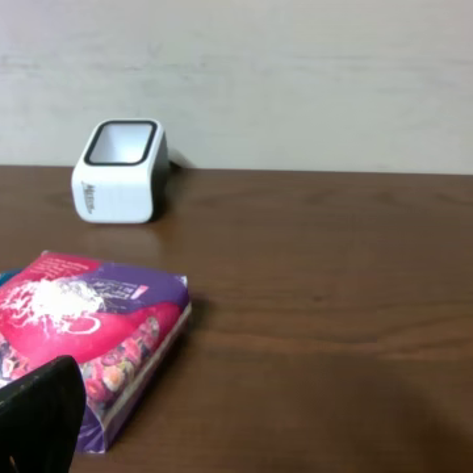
(1) Quick one: left or right to back the gripper off from the small white box-shaped barcode scanner? Format: JSON
Solution: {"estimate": "right"}
(2) Should the small white box-shaped barcode scanner go down or up in the frame in order to reach the pink-purple package? Format: JSON
Solution: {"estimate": "down"}
(3) In the camera view, which horizontal direction from the pink-purple package is the gripper in? Format: JSON
Solution: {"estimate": "right"}
(4) which direction in depth does the pink-purple package travel to get to the small white box-shaped barcode scanner: farther from the camera or closer to it? Format: JSON
Solution: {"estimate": "farther"}
